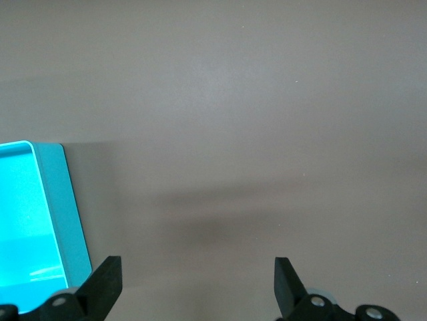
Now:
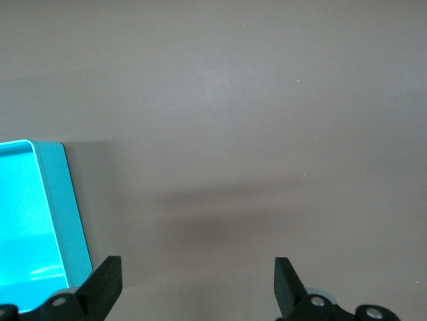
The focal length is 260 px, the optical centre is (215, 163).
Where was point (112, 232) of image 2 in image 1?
[112, 233]
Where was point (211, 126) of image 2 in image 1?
[211, 126]
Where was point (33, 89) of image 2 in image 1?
[32, 90]
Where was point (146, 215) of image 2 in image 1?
[145, 216]
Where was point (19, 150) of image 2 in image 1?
[19, 151]
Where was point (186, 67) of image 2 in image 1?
[185, 68]
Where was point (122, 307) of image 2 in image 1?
[122, 308]
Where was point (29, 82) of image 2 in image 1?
[29, 83]
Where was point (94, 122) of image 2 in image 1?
[93, 123]
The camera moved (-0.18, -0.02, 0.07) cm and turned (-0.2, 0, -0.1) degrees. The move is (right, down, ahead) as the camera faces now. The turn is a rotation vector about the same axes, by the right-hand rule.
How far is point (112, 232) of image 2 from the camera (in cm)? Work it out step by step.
Same point in image 1: (112, 233)
Lens distortion: small
Corrected for the turn = (112, 233) rotated by (0.2, 0, 0.1) degrees = (112, 232)
Parallax in x = 112 − 112 = 0 px, too small to triangulate
Estimated depth ≈ 57.8 cm
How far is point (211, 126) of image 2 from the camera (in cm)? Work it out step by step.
Same point in image 1: (211, 126)
Lens distortion: small
Corrected for the turn = (211, 126) rotated by (0.2, 0, 0.1) degrees = (211, 125)
Parallax in y = 125 − 126 = -1 px, too small to triangulate
Estimated depth ≈ 54.1 cm
